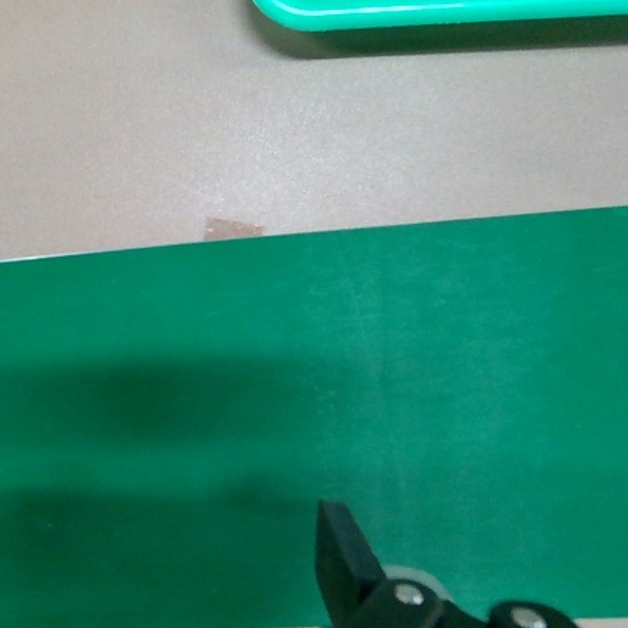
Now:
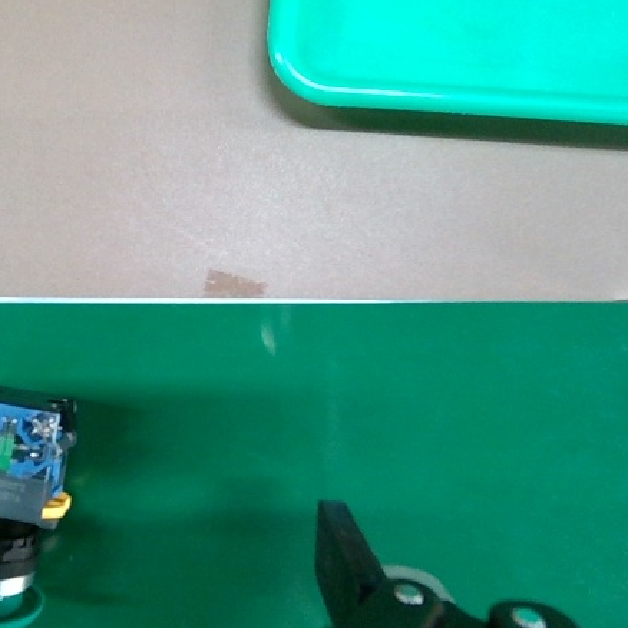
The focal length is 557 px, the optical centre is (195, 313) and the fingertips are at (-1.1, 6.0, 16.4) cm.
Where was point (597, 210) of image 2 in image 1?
[616, 112]
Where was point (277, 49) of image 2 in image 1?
out of view
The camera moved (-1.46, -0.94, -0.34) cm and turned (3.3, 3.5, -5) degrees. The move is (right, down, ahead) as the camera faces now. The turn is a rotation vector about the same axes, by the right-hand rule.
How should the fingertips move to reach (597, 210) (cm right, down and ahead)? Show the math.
Match in image 1: (616, 112)
Lens distortion: small
Without the rotation = (616, 112) rotated by (-3.3, -3.5, 5) degrees = (572, 189)
Shift in x = 572 − 597 = -25 px
Pixels from centre = 572 − 195 = 377 px
Depth = (focal length × move right − pixels from centre × move ahead) / shift = (557 × (-1.46) − 377 × (-0.34)) / (-25) = (-813.22 − (-128.18)) / (-25) = -685.04 / (-25) = 27.4 cm
Right of the camera ≈ 20.0 cm
Down from the camera ≈ -5.2 cm
From the fingertips = (right, down, depth) − fingertips = (20.0, -5.2, 27.4) − (-1.1, 6.0, 16.4) = (21.1, -11.2, 11.0) cm
Between the fingers? no
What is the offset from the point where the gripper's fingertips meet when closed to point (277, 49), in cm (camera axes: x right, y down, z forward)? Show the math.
Match in image 1: out of view, so can't triangulate
Estimated depth ≈ 25.1 cm
Right of the camera = (x − centre x) × depth / focal length = (277 − 195) × 25.1 / 557 = 3.7 cm
Down from the camera = (y − centre y) × depth / focal length = (49 − 313) × 25.1 / 557 = -11.9 cm
From the fingertips = (right, down, depth) − fingertips = (3.7, -11.9, 25.1) − (-1.1, 6.0, 16.4) = (4.8, -17.9, 8.7) cm
Between the fingers? no
